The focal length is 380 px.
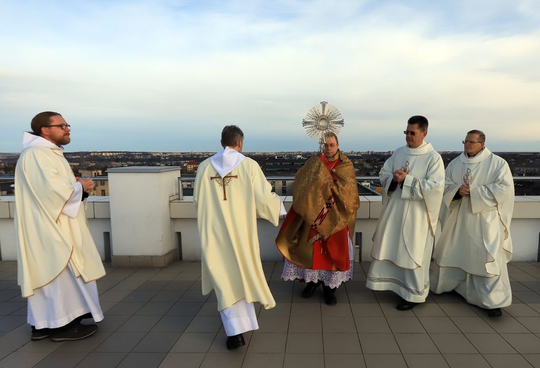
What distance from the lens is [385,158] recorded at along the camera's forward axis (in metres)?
4.69

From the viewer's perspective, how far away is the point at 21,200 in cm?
336

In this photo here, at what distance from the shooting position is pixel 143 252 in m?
5.64

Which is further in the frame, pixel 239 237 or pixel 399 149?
pixel 399 149

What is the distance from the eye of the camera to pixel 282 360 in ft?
10.2

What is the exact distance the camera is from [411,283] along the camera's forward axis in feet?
13.5

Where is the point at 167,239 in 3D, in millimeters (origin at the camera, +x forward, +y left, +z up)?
(5738, 1537, -831)

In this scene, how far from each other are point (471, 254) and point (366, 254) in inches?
73.9

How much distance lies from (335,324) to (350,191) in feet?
4.47

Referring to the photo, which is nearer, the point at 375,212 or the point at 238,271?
the point at 238,271

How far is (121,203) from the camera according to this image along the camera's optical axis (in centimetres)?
556

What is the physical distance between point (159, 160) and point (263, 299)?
3.79 meters

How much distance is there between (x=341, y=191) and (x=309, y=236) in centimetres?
61

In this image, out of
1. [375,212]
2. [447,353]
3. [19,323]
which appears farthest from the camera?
[375,212]

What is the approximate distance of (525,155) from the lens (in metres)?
6.40

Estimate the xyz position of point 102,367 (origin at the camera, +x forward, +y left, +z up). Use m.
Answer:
(3.07, 1.34, -1.47)

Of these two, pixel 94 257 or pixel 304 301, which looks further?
pixel 304 301

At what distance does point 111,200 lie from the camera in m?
5.57

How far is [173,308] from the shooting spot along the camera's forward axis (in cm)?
423

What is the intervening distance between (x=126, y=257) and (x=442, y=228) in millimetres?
4336

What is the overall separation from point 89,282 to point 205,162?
1567 mm

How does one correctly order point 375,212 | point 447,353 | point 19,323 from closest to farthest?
1. point 447,353
2. point 19,323
3. point 375,212

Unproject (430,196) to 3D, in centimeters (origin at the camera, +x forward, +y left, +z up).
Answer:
(399, -167, -13)
